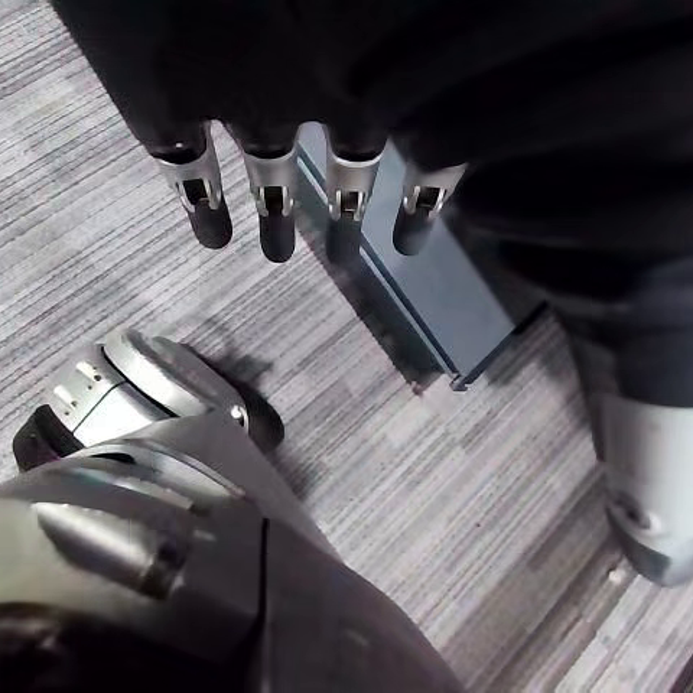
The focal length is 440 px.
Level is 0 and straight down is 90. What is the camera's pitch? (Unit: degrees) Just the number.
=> 71
